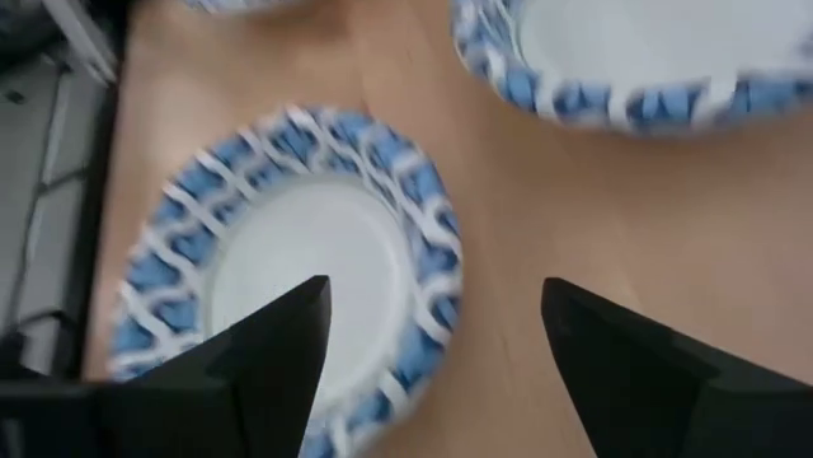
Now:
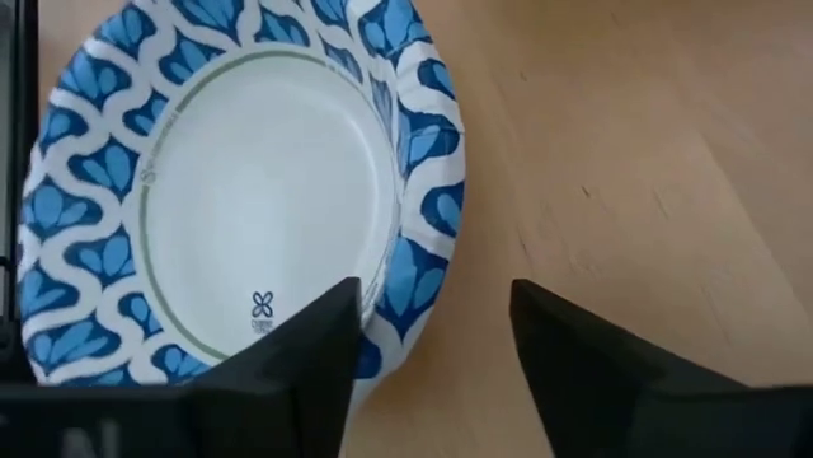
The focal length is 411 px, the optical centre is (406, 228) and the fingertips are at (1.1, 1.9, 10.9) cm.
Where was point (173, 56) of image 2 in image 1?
[260, 172]
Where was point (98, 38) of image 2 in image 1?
[210, 153]
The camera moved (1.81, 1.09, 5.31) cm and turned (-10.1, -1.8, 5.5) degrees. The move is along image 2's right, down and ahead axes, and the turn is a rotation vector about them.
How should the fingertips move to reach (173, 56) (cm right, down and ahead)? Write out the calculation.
Match in image 1: (260, 172)
Lens distortion: small
With the camera's turn undone = (260, 172) rotated by (10.1, 1.8, -5.5) degrees = (261, 111)
Shift in x = 261 - 173 = 88 px
Pixels from centre = 261 - 406 = -145 px
Depth = (focal length × move right - pixels from centre × move ahead) / shift = (411 × 1.81 - (-145) × 5.31) / 88 = (743.91 - (-769.95)) / 88 = 1513.86 / 88 = 17.2 cm
Right of the camera ≈ -9.9 cm
Down from the camera ≈ -7.3 cm
Offset = (right, down, depth) - fingertips = (-9.9, -7.3, 17.2) - (1.1, 1.9, 10.9) = (-11.0, -9.2, 6.3) cm
If I closed now, would that point be between the fingertips? no
